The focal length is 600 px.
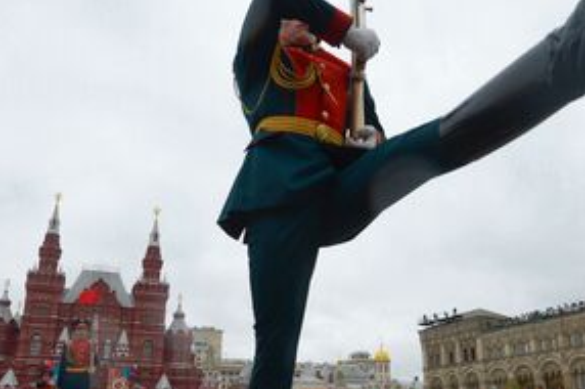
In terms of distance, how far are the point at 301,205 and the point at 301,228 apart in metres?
0.09

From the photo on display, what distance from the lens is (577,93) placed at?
183 cm

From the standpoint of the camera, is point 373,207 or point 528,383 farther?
point 528,383

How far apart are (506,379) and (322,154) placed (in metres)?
75.8

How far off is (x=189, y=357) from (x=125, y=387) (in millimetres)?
13902

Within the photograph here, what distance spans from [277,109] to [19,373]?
7153 cm

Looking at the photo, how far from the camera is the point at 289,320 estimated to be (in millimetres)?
2401

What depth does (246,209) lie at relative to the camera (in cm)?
248

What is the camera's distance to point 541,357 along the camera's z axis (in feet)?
219

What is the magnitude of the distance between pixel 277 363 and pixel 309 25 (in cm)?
146

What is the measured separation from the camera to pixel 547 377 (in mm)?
65479

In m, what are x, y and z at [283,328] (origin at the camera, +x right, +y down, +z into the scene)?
(-0.04, 0.55, 2.39)

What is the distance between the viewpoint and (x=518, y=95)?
6.13ft

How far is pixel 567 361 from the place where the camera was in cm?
6303

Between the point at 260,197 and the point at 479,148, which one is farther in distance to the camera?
the point at 260,197

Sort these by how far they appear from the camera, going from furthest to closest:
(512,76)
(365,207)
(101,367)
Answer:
(101,367), (365,207), (512,76)

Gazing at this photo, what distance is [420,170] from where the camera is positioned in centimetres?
217

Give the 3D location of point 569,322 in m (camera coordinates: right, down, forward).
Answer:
(30.74, 14.25, 64.77)

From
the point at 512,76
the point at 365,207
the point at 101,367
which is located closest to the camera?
the point at 512,76

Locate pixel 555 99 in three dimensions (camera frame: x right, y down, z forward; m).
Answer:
(0.80, -0.29, 1.84)

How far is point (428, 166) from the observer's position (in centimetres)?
215

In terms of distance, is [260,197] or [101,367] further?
[101,367]

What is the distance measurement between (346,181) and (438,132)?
461 mm
